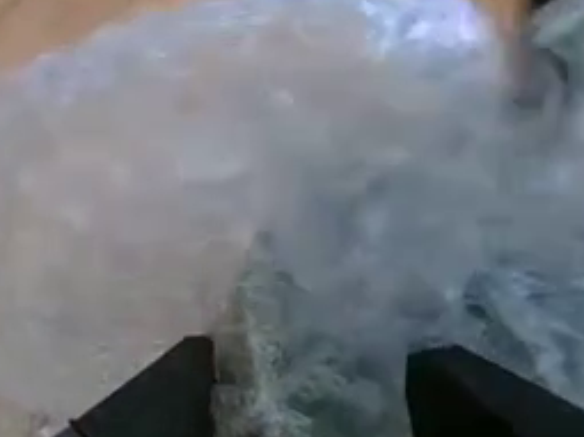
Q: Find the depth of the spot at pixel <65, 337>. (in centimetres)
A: around 18.0 centimetres
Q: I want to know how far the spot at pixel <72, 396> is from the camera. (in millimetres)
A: around 176 millimetres
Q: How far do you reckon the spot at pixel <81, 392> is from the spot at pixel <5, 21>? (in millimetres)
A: around 151 millimetres
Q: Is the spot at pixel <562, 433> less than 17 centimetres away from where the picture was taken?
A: yes
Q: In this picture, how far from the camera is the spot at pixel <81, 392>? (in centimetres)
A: around 17.5 centimetres
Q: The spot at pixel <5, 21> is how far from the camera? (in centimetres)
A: around 26.1 centimetres
